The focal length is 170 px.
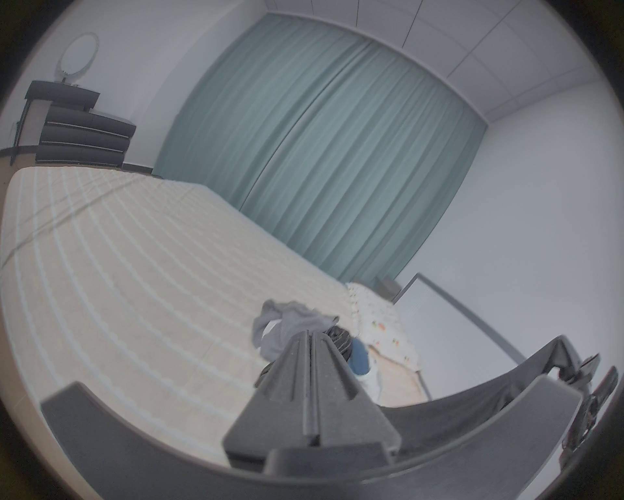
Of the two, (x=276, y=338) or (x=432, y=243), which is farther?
(x=432, y=243)

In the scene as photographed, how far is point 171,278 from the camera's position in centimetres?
39.4

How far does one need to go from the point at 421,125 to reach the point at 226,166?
6.675ft

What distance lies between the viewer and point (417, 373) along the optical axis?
684 millimetres

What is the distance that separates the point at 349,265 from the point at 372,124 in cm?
138.9

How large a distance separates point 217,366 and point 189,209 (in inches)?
32.92

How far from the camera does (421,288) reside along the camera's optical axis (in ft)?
3.69

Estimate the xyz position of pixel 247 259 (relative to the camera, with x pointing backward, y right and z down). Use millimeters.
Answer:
(-763, -303, 49)

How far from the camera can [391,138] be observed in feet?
4.33

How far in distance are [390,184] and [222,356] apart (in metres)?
1.68

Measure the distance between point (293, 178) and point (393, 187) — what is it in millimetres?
933

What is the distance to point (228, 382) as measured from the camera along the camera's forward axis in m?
0.28

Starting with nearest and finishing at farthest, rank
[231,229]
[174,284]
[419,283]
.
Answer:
1. [174,284]
2. [231,229]
3. [419,283]

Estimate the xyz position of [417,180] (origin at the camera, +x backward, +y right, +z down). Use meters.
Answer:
(-1.384, 1.017, -0.665)

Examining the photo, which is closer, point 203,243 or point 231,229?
point 203,243

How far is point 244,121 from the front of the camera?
4.619 ft

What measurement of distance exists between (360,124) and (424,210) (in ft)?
3.37

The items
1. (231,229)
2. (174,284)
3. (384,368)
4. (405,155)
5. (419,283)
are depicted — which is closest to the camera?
(174,284)

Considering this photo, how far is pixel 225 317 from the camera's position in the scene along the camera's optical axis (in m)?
0.42

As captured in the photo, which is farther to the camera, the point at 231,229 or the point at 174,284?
the point at 231,229

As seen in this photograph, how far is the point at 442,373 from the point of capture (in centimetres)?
56.8

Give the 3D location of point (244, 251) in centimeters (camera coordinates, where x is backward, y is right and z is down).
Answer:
(-81.4, -34.0, 0.8)

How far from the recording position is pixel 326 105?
4.287 feet
